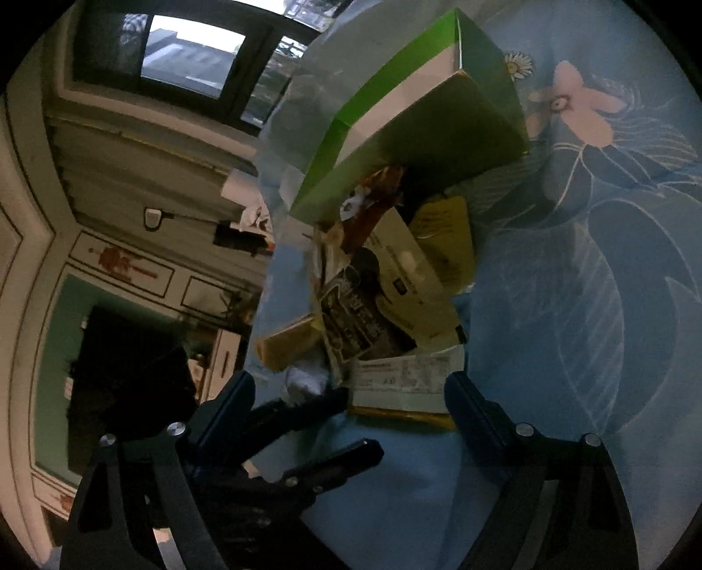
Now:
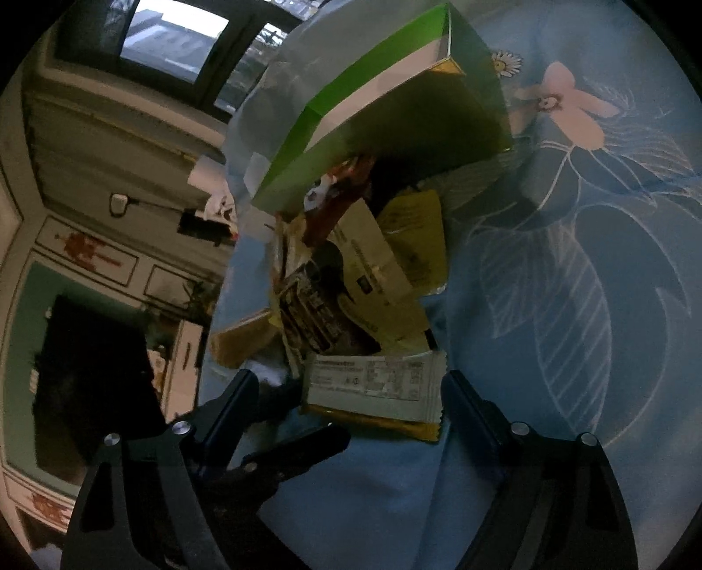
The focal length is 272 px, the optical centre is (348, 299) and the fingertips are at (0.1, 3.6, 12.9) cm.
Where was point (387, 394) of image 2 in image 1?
[419, 389]
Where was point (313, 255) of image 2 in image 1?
[351, 261]
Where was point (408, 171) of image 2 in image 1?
[436, 179]
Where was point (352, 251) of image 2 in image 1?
[387, 256]
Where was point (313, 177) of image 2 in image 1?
[347, 189]
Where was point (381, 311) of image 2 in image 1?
[416, 310]
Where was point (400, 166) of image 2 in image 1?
[428, 174]
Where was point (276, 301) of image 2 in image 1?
[318, 305]
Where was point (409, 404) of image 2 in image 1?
[438, 396]
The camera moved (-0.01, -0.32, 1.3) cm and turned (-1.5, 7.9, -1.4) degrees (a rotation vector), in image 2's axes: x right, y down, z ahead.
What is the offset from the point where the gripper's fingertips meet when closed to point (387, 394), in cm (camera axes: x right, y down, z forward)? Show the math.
Match in image 1: (419, 389)
Lens distortion: too large to triangulate
Depth ≈ 12.5 cm
Right of the camera ≈ 1.9 cm
Down from the camera ≈ 4.6 cm
Offset = (right, down, depth) − fingertips = (1.9, 4.6, 12.5) − (0.1, 3.6, 12.9) = (1.8, 1.0, -0.4) cm
Between the fingers? yes
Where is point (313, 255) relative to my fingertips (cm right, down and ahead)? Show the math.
Match in image 1: (351, 261)
Lens distortion: small
Corrected for the turn = (351, 261) rotated by (1.5, -7.9, 1.4) degrees = (314, 253)
Parallax in y = 253 − 255 = -2 px, too small to triangulate
Depth ≈ 15.7 cm
Right of the camera = (x − centre x) × depth / focal length = (313 − 348) × 15.7 / 272 = -2.0 cm
Down from the camera = (y − centre y) × depth / focal length = (255 − 299) × 15.7 / 272 = -2.5 cm
Offset = (right, down, depth) − fingertips = (-2.0, -2.5, 15.7) − (0.1, 3.6, 12.9) = (-2.1, -6.1, 2.8) cm
Between the fingers? no
